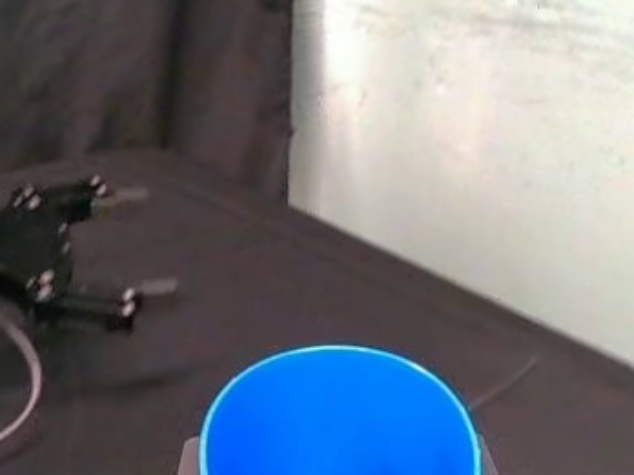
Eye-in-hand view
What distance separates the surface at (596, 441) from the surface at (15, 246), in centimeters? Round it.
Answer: 34 centimeters
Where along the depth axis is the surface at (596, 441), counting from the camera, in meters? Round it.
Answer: 0.42 meters
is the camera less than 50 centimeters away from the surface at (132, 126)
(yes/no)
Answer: No
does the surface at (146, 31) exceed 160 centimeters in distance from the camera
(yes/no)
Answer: No
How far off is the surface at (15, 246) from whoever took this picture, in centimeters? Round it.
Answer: 37 centimeters
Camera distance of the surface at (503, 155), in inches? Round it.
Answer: 34 inches
